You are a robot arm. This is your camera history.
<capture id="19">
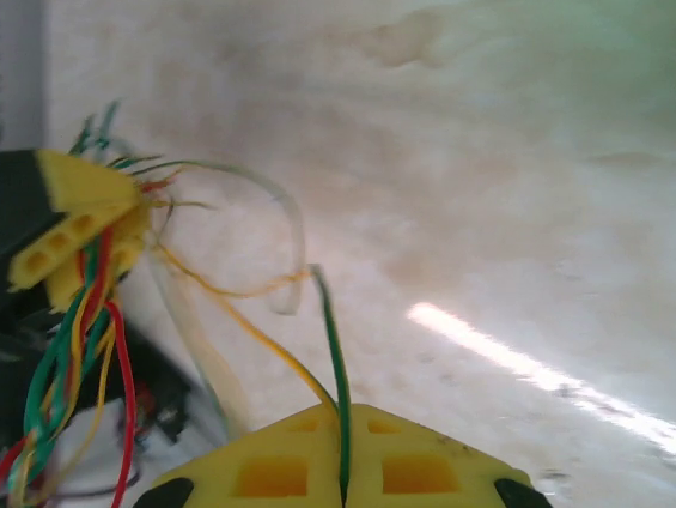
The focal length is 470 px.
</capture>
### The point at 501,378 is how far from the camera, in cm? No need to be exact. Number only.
21

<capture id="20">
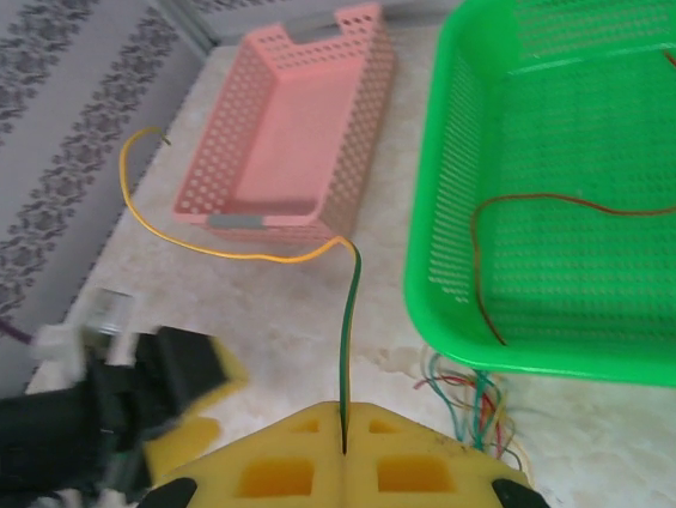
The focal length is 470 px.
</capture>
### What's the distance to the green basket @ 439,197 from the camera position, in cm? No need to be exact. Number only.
39

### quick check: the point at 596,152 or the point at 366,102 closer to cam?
point at 596,152

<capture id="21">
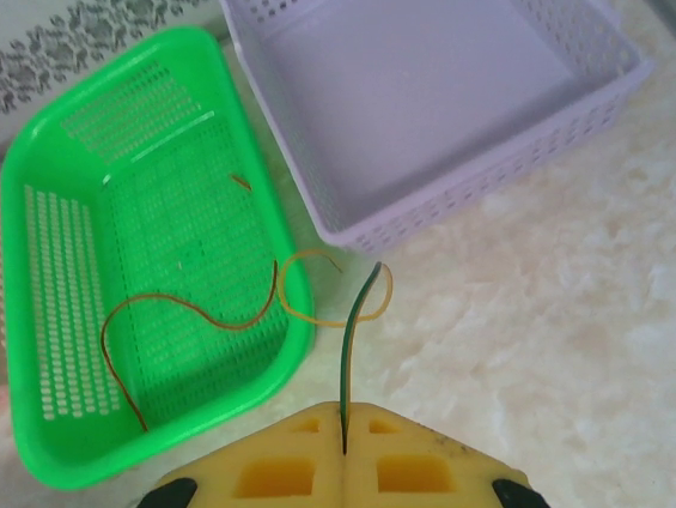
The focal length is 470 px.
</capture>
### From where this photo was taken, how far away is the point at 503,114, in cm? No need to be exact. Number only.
41

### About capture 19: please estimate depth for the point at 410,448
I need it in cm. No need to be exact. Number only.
7

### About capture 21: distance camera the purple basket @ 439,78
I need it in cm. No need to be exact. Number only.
44

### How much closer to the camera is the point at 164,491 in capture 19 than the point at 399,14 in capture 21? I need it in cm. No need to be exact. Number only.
42

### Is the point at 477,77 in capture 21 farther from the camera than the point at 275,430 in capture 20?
yes

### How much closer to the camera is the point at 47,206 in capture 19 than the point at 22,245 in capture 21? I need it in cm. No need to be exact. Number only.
27

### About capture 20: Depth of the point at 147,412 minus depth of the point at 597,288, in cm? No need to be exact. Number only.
-13

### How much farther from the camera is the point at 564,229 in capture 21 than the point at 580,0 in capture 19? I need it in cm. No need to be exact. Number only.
19

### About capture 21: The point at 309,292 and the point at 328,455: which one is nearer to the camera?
point at 328,455

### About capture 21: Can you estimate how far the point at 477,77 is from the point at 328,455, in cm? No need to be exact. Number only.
43

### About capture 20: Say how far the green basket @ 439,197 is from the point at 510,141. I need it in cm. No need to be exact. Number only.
14

